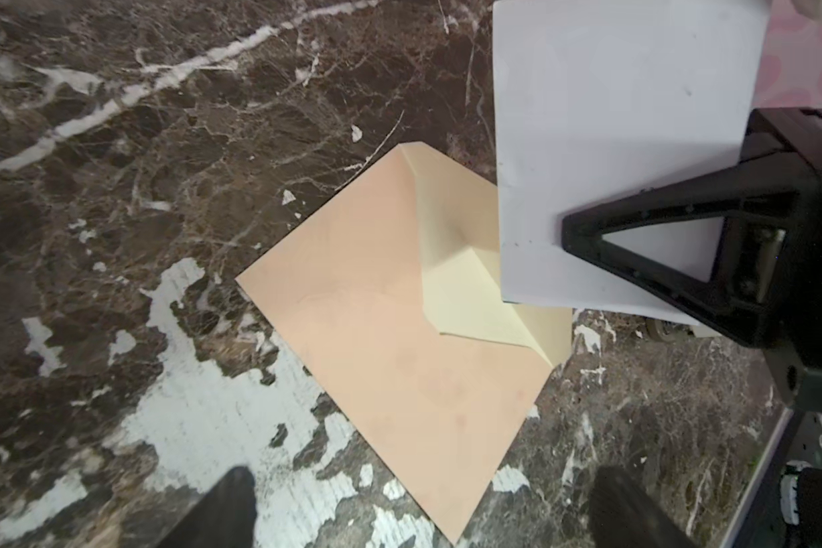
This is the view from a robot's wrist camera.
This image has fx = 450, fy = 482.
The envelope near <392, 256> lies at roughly 9 inches from the camera.
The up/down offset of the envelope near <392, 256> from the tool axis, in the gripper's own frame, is 1 inch down.
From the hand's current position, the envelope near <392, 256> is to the left.
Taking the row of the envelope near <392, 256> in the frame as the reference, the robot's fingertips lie below it.
